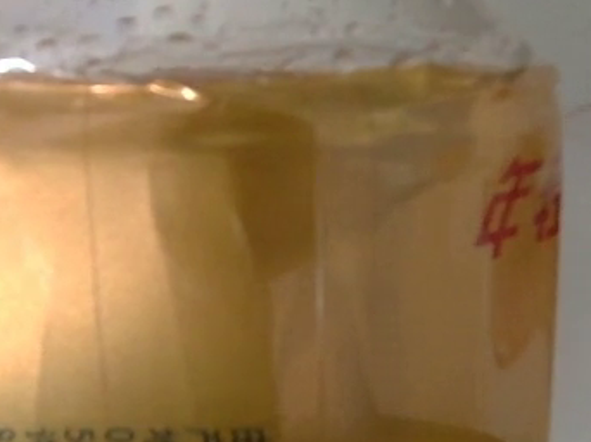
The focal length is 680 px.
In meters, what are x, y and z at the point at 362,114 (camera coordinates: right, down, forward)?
(0.005, -0.008, 0.049)

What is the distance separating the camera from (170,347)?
50 mm

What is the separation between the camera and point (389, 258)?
52 mm

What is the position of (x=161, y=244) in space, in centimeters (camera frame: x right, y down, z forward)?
(-1.0, 0.2, 4.9)

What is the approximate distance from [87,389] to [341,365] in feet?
0.063

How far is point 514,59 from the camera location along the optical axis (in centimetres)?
16.9

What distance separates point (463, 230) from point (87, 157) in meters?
0.030

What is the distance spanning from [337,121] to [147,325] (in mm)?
20

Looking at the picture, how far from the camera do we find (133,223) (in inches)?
1.91

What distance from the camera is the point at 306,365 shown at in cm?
5.0

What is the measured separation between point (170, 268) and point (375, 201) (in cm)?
1.6

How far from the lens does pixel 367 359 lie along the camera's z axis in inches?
2.04

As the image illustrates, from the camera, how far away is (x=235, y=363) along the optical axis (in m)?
0.050

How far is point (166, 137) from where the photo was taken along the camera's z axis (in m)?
0.047

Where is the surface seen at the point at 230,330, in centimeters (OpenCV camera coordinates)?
(-0.5, 0.8, 5.0)

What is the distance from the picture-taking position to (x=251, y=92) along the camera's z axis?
0.048 m
